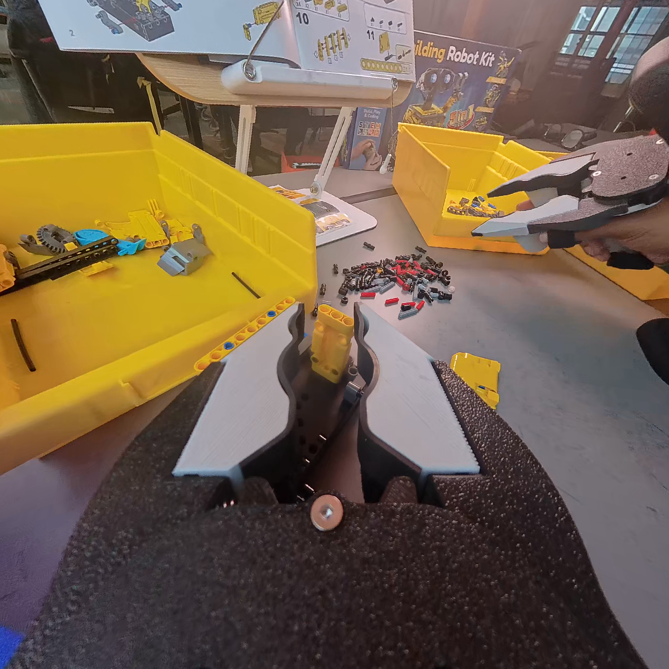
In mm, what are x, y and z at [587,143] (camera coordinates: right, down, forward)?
(736, -555, 815)

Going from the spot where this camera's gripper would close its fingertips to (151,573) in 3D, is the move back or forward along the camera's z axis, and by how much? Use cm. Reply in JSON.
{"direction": "back", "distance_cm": 10.8}

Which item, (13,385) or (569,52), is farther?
(569,52)

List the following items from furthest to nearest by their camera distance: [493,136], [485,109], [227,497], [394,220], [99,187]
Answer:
[485,109]
[493,136]
[394,220]
[99,187]
[227,497]

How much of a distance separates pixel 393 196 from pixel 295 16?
1.073 feet

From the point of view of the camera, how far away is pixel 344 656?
1.47 inches

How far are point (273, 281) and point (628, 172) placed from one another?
328mm

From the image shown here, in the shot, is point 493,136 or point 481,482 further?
point 493,136

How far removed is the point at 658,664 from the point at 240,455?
0.225 metres

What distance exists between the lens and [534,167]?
46.4 cm

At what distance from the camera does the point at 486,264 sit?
390mm

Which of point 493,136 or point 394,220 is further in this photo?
point 493,136

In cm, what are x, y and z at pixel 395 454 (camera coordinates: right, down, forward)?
(1.5, 2.9, 6.7)

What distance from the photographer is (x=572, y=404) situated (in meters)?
0.235

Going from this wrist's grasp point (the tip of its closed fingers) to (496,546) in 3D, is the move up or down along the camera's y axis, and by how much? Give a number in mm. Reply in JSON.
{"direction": "down", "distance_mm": 51}

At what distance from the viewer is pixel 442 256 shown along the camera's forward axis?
393 mm

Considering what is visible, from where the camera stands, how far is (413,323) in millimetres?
286

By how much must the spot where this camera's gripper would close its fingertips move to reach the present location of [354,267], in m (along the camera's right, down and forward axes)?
(0.025, -0.067, 0.185)

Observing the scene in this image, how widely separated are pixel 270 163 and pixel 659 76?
266.2 cm

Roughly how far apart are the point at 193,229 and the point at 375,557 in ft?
1.160

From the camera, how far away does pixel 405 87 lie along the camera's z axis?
365 mm

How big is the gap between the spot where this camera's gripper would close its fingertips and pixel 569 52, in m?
1.667

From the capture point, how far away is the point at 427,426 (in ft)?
0.240

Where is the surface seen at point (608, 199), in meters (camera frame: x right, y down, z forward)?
(0.243, -0.120, 0.249)

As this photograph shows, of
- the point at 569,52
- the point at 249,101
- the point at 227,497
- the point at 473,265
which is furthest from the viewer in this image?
the point at 569,52

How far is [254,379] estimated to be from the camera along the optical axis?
0.286ft

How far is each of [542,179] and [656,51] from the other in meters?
0.129
